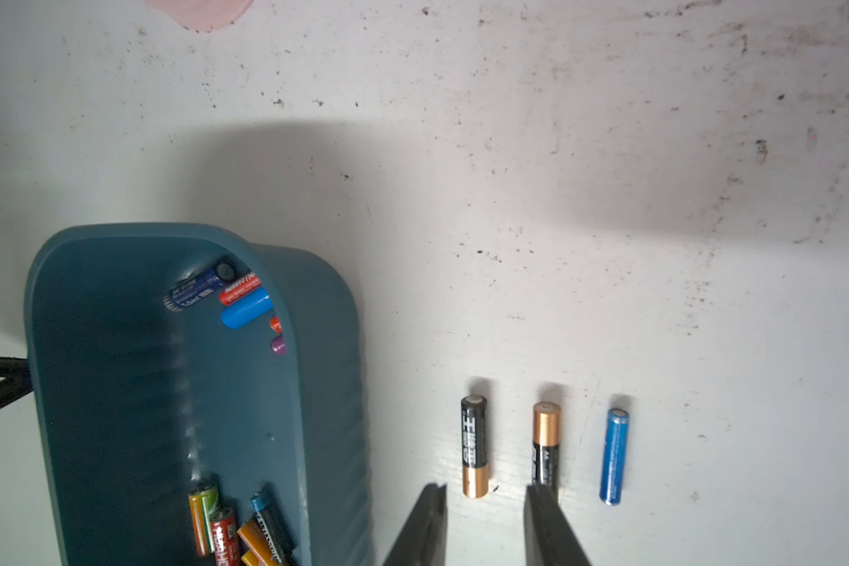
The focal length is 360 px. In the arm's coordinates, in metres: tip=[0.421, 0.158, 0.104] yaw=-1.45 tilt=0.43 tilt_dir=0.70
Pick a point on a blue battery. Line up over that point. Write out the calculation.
Blue battery: at (616, 436)
Where the gripper would land: (523, 382)
Gap right in the picture ≈ 0.045 m
Gap up in the picture ≈ -0.018 m
Picture right, in the arm's axes = (cos(yaw), sin(yaw)) = (cos(-1.45), sin(-1.45)) = (0.121, -0.993)
Picture up, in the arm's axes = (-sin(yaw), cos(yaw)) = (0.993, 0.121)
Move = gap right × picture right + gap up × picture up = 0.045 × (0.121, -0.993) + (-0.018) × (0.993, 0.121) = (-0.012, -0.047) m
New position = tip + move = (0.421, 0.158) + (-0.012, -0.047) = (0.409, 0.111) m
Length of the move = √((-0.012)² + (-0.047)²) = 0.049 m
Lined up before the move (within 0.02 m)? 0.049 ≥ 0.02, so no
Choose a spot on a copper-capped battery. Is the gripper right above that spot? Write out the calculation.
Copper-capped battery: at (545, 411)
Where the gripper would land: (523, 382)
Gap right in the picture ≈ 0.012 m
Gap up in the picture ≈ -0.010 m
Picture right, in the arm's axes = (cos(yaw), sin(yaw)) = (cos(-1.45), sin(-1.45)) = (0.121, -0.993)
Picture up, in the arm's axes = (-sin(yaw), cos(yaw)) = (0.993, 0.121)
Move = gap right × picture right + gap up × picture up = 0.012 × (0.121, -0.993) + (-0.010) × (0.993, 0.121) = (-0.008, -0.013) m
New position = tip + move = (0.421, 0.158) + (-0.008, -0.013) = (0.413, 0.145) m
Length of the move = √((-0.008)² + (-0.013)²) = 0.015 m
Lined up (within 0.02 m)? 0.015 < 0.02, so yes
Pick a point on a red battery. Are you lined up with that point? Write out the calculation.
Red battery: at (223, 520)
Where the gripper would land: (523, 382)
Gap right in the picture ≈ -0.195 m
Gap up in the picture ≈ -0.102 m
Picture right, in the arm's axes = (cos(yaw), sin(yaw)) = (cos(-1.45), sin(-1.45)) = (0.121, -0.993)
Picture up, in the arm's axes = (-sin(yaw), cos(yaw)) = (0.993, 0.121)
Move = gap right × picture right + gap up × picture up = -0.195 × (0.121, -0.993) + (-0.102) × (0.993, 0.121) = (-0.125, 0.181) m
New position = tip + move = (0.421, 0.158) + (-0.125, 0.181) = (0.296, 0.339) m
Length of the move = √((-0.125)² + 0.181²) = 0.220 m
Lined up (within 0.02 m)? 0.220 ≥ 0.02, so no
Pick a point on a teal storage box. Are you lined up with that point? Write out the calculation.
Teal storage box: at (170, 398)
Where the gripper would land: (523, 382)
Gap right in the picture ≈ -0.232 m
Gap up in the picture ≈ -0.027 m
Picture right, in the arm's axes = (cos(yaw), sin(yaw)) = (cos(-1.45), sin(-1.45)) = (0.121, -0.993)
Picture up, in the arm's axes = (-sin(yaw), cos(yaw)) = (0.993, 0.121)
Move = gap right × picture right + gap up × picture up = -0.232 × (0.121, -0.993) + (-0.027) × (0.993, 0.121) = (-0.055, 0.227) m
New position = tip + move = (0.421, 0.158) + (-0.055, 0.227) = (0.366, 0.385) m
Length of the move = √((-0.055)² + 0.227²) = 0.234 m
Lined up (within 0.02 m)? 0.234 ≥ 0.02, so no
